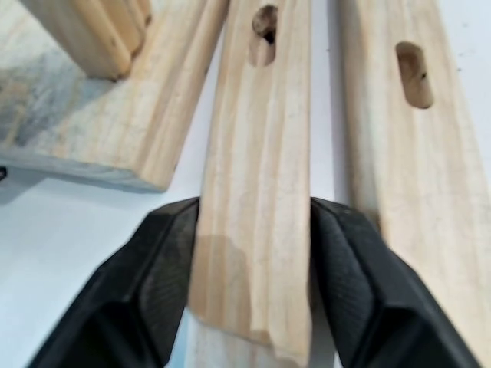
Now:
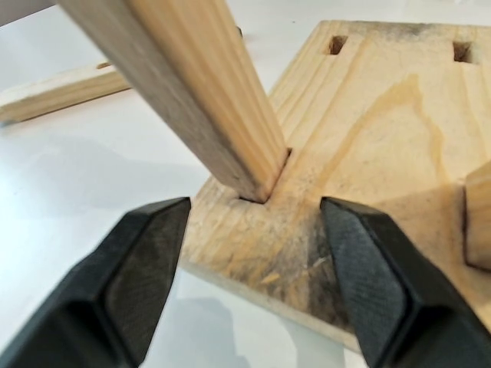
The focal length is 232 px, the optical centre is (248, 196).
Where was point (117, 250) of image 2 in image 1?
on the gripper
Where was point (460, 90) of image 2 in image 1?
out of view
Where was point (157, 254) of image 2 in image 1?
on the gripper
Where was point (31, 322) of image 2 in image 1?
on the gripper
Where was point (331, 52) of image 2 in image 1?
out of view
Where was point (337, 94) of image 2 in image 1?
out of view
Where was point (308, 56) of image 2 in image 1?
out of view
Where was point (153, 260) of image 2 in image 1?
on the gripper
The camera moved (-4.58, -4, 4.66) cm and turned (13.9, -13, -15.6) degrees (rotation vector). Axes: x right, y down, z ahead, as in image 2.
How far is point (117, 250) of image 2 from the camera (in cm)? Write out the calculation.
Match in image 1: it moves with the camera, so can't triangulate
Depth by eye ≈ 5.9 cm
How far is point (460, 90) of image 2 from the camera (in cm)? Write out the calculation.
Match in image 1: out of view, so can't triangulate
Depth by eye ≈ 12.5 cm
